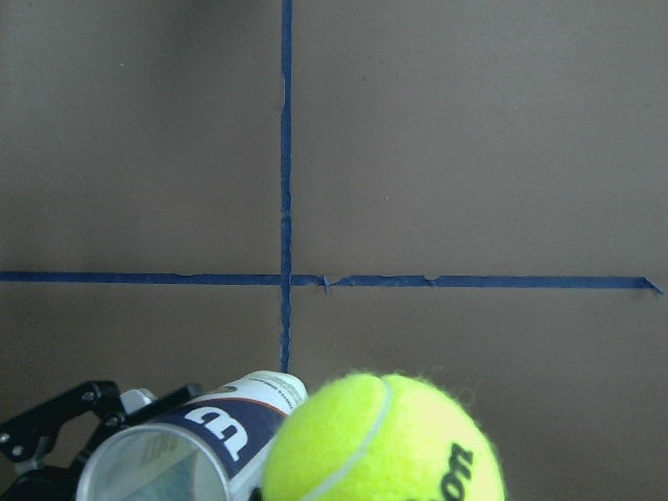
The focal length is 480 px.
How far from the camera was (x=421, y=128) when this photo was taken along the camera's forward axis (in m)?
0.437

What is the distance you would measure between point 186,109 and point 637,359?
0.462 m

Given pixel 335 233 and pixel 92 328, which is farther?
pixel 92 328

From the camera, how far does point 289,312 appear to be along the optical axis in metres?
0.443

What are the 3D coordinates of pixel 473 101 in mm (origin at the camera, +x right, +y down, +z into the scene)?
(123, -132, 431)

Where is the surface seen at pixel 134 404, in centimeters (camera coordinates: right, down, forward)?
(-11.1, 8.6, 26.7)

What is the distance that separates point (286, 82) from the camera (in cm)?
45.7

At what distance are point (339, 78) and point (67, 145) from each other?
0.282m

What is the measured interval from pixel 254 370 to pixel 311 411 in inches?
12.22

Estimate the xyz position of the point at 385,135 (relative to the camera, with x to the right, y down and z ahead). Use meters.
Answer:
(0.046, -0.104, 0.441)

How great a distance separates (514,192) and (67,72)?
455 mm

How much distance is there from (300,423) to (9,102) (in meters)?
0.524

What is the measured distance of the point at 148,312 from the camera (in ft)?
1.517

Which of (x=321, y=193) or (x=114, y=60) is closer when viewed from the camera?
(x=321, y=193)

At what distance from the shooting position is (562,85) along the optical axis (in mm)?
421

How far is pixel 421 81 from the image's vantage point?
1.442ft

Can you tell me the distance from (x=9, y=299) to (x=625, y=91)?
61.1 cm

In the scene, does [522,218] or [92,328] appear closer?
[522,218]

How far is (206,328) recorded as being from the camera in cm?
45.3

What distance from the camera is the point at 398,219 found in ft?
1.423

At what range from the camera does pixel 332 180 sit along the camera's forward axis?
0.445 meters
